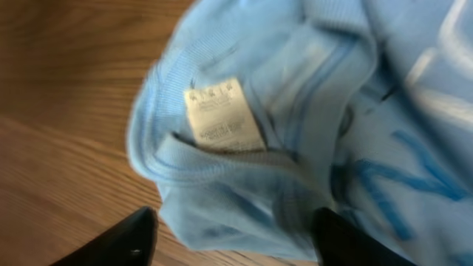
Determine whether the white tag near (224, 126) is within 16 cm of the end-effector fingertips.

yes

